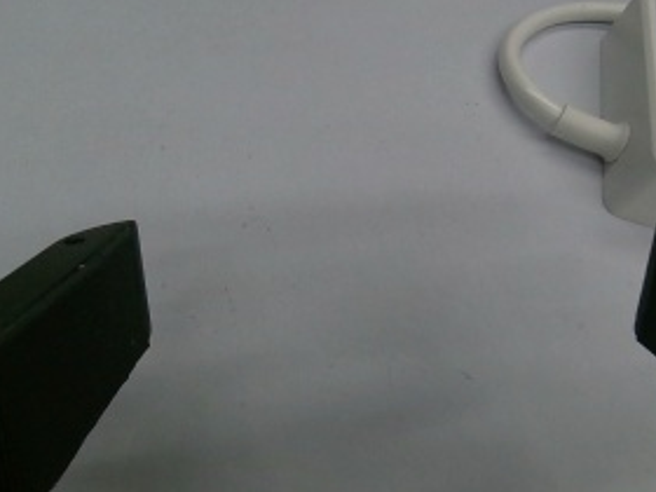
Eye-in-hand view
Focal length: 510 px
The photo places the spot at pixel 340,282 at a depth of 0.132 m.
The photo places the spot at pixel 26,120 at a depth of 0.145 m.
The photo places the spot at pixel 233,340 at a depth of 0.123 m.
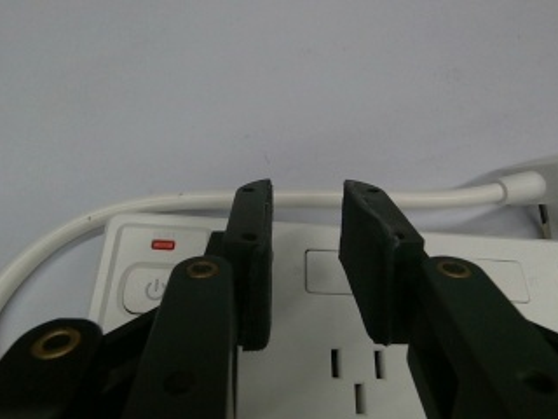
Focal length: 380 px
The photo places the spot at pixel 260,75 at a depth of 0.180 m.
The photo places the spot at pixel 387,116 at a depth of 0.177 m.
The photo places the spot at pixel 283,131 at a depth of 0.168 m.
